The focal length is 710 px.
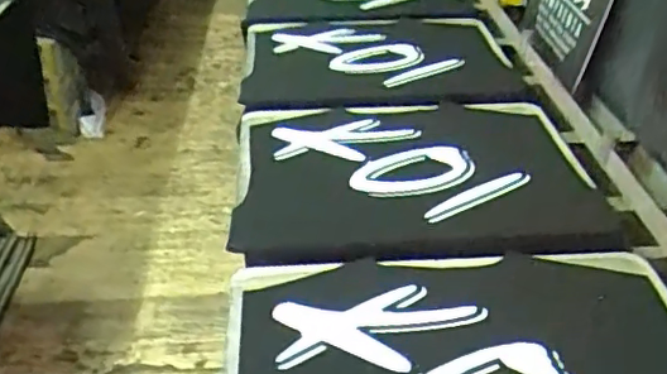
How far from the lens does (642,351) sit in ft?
2.644

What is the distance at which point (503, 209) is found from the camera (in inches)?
40.86

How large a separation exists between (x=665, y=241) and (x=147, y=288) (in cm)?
146.5

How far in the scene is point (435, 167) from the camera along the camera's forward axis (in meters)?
1.140

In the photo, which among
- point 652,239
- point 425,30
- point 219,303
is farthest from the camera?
point 219,303

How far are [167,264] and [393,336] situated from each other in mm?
1399

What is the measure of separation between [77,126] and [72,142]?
6.2 cm

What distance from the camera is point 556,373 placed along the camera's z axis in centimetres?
78.1

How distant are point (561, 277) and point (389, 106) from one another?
52.2 cm

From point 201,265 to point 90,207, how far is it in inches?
21.52

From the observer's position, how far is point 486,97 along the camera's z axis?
1.355m

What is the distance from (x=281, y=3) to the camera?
201.6 centimetres

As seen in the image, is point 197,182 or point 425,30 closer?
point 425,30

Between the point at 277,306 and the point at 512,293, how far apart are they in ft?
0.964

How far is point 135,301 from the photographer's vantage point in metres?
2.006

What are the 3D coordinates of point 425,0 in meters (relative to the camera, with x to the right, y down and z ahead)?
(0.227, -0.462, 1.747)

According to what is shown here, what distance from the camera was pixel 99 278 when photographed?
6.871ft

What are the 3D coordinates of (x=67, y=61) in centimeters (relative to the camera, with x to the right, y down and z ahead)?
(-97.7, -46.2, 260.8)

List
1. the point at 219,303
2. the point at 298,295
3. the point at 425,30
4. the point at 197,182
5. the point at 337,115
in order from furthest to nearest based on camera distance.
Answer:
the point at 197,182
the point at 219,303
the point at 425,30
the point at 337,115
the point at 298,295

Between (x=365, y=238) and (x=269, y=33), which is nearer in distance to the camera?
(x=365, y=238)

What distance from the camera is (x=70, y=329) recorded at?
1906mm

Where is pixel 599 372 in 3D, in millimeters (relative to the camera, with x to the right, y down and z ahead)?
(299, 208, 791)

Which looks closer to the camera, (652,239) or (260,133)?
(652,239)
